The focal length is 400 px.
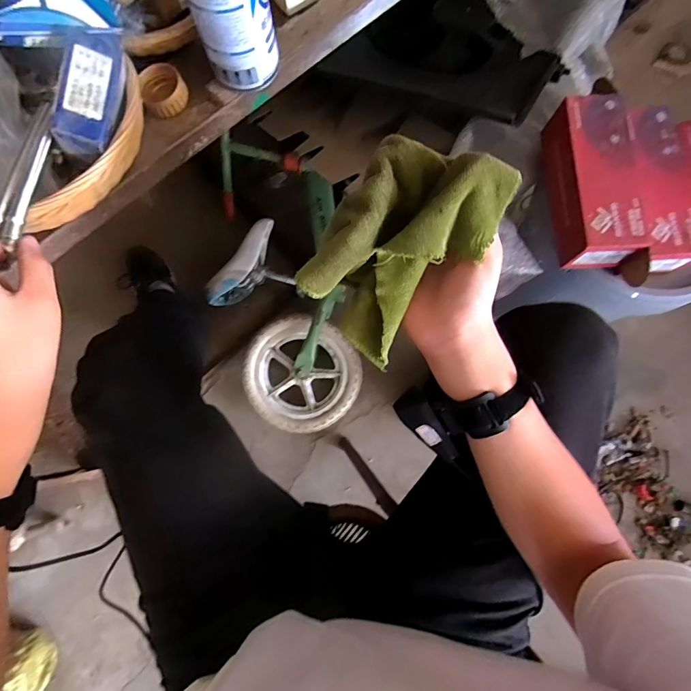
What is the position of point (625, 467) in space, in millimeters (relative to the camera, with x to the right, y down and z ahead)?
(596, 259, 843)

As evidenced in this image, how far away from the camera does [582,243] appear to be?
0.522 metres

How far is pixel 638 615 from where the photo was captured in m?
0.261

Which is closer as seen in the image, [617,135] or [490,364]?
[490,364]

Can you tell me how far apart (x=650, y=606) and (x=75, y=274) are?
1.034 m

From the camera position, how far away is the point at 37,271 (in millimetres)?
271

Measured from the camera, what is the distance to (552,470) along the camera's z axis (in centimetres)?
32.9

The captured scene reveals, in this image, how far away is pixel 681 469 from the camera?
0.869m

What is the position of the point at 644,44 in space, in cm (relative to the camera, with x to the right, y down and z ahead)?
(73.9, -74.4, 98.1)

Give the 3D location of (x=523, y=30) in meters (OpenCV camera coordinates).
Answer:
(0.307, -0.542, 0.682)

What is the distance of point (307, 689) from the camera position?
0.253 metres

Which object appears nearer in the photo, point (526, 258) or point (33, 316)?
point (33, 316)

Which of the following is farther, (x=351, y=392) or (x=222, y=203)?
(x=222, y=203)

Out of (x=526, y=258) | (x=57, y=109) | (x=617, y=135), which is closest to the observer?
(x=57, y=109)

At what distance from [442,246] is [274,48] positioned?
0.269 metres

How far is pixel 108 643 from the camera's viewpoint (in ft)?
2.749

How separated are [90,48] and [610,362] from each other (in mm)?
517

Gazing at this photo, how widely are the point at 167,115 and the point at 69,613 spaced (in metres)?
0.991

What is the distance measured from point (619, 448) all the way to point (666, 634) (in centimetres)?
71.0

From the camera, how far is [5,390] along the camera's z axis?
0.241 metres

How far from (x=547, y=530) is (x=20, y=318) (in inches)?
16.69

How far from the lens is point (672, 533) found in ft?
2.632

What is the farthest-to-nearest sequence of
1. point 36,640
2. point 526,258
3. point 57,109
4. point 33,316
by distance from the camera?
point 36,640 > point 526,258 > point 57,109 > point 33,316
